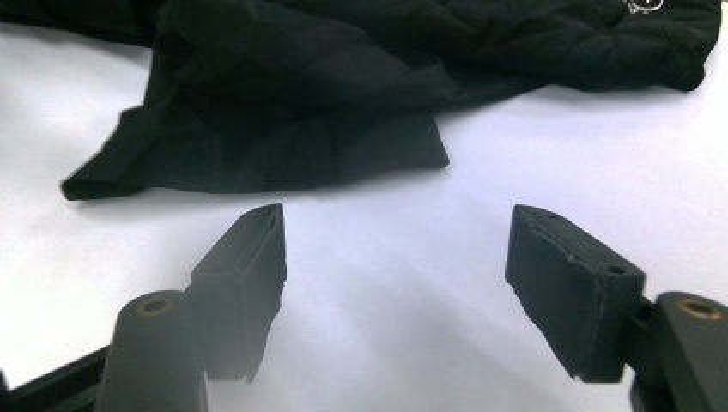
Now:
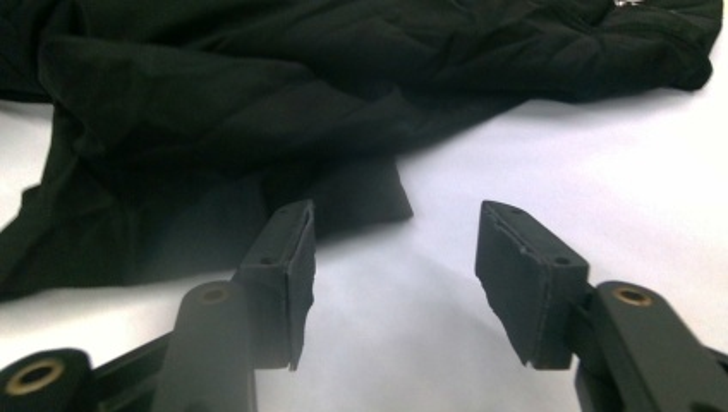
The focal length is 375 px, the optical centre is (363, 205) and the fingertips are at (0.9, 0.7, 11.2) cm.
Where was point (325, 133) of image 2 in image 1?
[382, 90]
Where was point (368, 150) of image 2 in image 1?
[414, 108]
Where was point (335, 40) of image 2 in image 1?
[394, 14]
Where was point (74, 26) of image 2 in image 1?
out of view
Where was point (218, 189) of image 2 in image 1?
[288, 126]
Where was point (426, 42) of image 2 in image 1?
[469, 23]
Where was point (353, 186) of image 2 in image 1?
[401, 138]
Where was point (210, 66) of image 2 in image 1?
[298, 20]
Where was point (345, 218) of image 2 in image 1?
[395, 160]
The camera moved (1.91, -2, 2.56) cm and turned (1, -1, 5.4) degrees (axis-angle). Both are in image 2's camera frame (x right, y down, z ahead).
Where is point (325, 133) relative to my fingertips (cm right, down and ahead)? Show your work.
In image 1: (382, 90)
Lens distortion: small
Corrected for the turn = (382, 90) rotated by (-1, 1, -5.4) degrees = (378, 95)
Disparity in x = 378 - 325 = 53 px
Pixels from centre = 378 - 363 = 15 px
Depth = (focal length * move right - pixels from centre * move ahead) / disparity = (375 * 1.91 - 15 * 2.56) / 53 = (716.25 - 38.4) / 53 = 677.85 / 53 = 12.8 cm
Right of the camera = (x - centre x) * depth / focal length = (325 - 363) * 12.8 / 375 = -1.3 cm
Down from the camera = (y - centre y) * depth / focal length = (133 - 205) * 12.8 / 375 = -2.5 cm
Offset = (right, down, depth) - fingertips = (-1.3, -2.5, 12.8) - (0.9, 0.7, 11.2) = (-2.2, -3.2, 1.6) cm
Would closing now pinch that exact spot? no
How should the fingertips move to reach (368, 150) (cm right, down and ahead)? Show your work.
In image 1: (414, 108)
Lens distortion: small
Corrected for the turn = (414, 108) rotated by (-1, 1, -5.4) degrees = (411, 110)
Disparity in x = 411 - 368 = 43 px
Pixels from centre = 411 - 363 = 48 px
Depth = (focal length * move right - pixels from centre * move ahead) / disparity = (375 * 1.91 - 48 * 2.56) / 43 = (716.25 - 122.88) / 43 = 593.37 / 43 = 13.8 cm
Right of the camera = (x - centre x) * depth / focal length = (368 - 363) * 13.8 / 375 = 0.2 cm
Down from the camera = (y - centre y) * depth / focal length = (150 - 205) * 13.8 / 375 = -2.0 cm
Offset = (right, down, depth) - fingertips = (0.2, -2.0, 13.8) - (0.9, 0.7, 11.2) = (-0.7, -2.7, 2.6) cm
Would closing now pinch that exact spot? no
